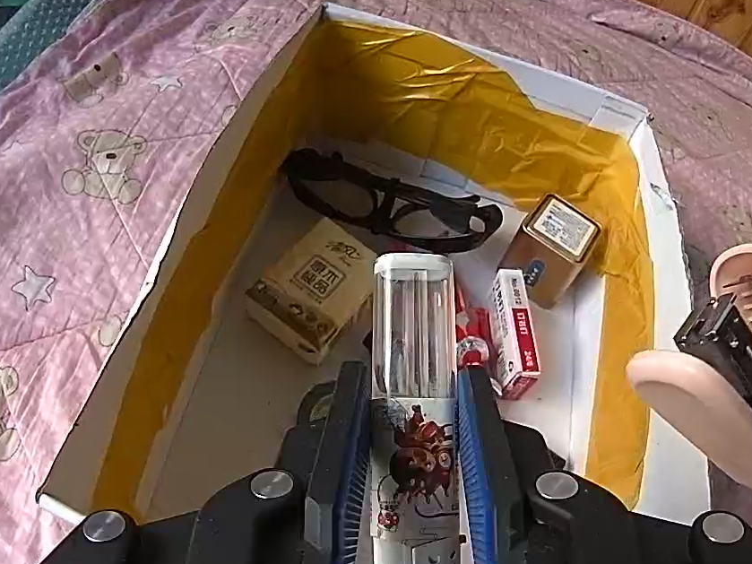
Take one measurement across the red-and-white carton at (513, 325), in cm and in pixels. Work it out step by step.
Physical size ≈ 7.7 cm
Opposite edges: (512, 269), (516, 399)
Size in the image = √((516 - 512)² + (399 - 269)²) = 130 px
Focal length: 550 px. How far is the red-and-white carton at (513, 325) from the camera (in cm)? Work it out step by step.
Depth = focal length · physical size / size in the image = 550 · 7.7 / 130 = 32.6 cm
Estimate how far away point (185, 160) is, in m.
0.359
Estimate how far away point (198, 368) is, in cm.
27.5
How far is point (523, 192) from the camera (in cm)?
40.2
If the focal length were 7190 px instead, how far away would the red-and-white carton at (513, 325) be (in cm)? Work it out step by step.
Depth = focal length · physical size / size in the image = 7190 · 7.7 / 130 = 425.9 cm
